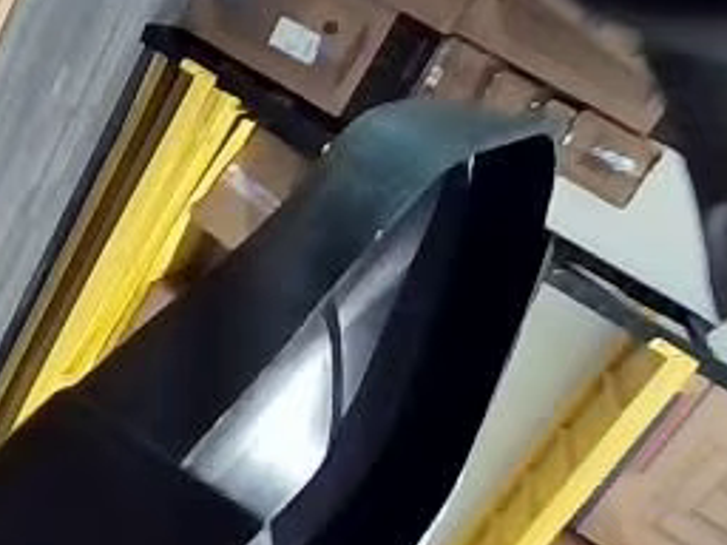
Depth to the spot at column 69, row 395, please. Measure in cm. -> 12.5 cm.
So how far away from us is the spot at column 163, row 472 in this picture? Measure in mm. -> 118 mm.
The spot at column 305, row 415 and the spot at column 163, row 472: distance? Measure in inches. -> 4.0 in.
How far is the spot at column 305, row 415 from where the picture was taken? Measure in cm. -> 21.9 cm.
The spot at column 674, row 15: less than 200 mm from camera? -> Yes.
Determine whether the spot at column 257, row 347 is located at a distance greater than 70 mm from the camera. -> Yes.
